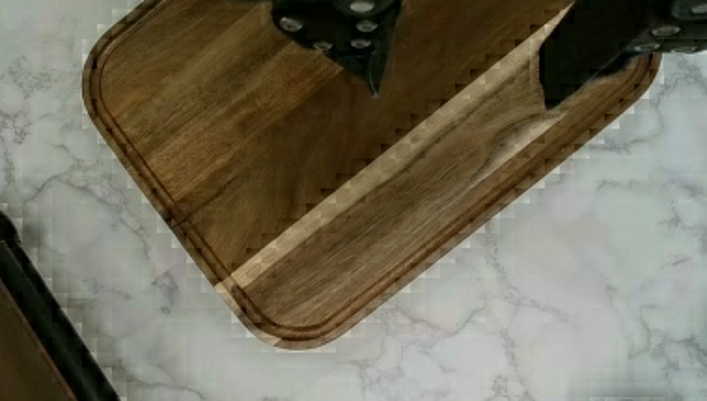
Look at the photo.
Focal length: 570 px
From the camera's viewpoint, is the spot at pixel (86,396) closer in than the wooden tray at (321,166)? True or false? true
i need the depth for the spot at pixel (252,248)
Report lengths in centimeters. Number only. 44.0
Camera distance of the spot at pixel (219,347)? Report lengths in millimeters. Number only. 450
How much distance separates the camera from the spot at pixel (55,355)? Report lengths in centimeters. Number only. 37.5
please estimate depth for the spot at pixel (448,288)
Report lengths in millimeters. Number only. 439
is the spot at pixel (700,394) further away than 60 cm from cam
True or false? false
